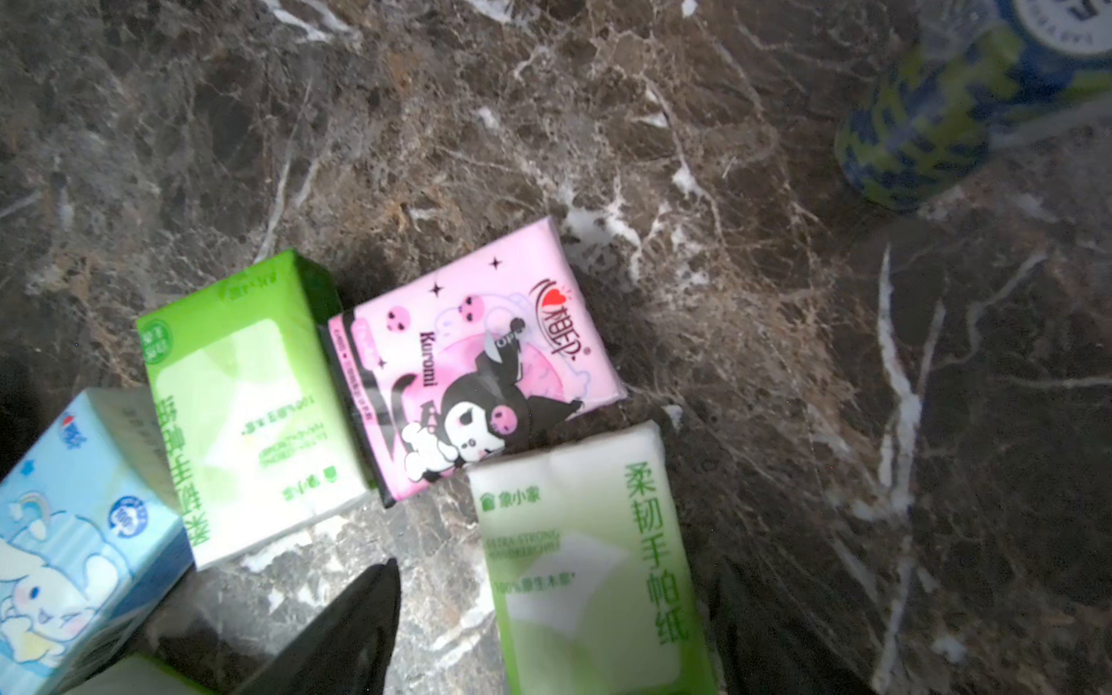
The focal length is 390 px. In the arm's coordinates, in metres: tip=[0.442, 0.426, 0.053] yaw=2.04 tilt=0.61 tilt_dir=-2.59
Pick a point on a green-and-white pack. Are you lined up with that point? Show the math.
Green-and-white pack: pixel (589, 572)
Going straight down, the gripper lands at: (553, 575)
Gap right in the picture: about 0.009 m
Gap up in the picture: about 0.000 m
Picture right, in the arm's axes = (cos(yaw), sin(yaw)) = (cos(2.04), sin(2.04)) = (-0.452, 0.892)
Picture up, in the arm's axes = (-sin(yaw), cos(yaw)) = (-0.892, -0.452)
Move = gap right * picture right + gap up * picture up = 0.009 * (-0.452, 0.892) + 0.000 * (-0.892, -0.452) = (-0.004, 0.008) m
Target = tip + move = (0.442, 0.426) + (-0.004, 0.008) = (0.438, 0.434) m
Distance to move = sqrt((-0.004)^2 + 0.008^2) = 0.009 m
Lined up (within 0.02 m)? 0.009 < 0.02, so yes
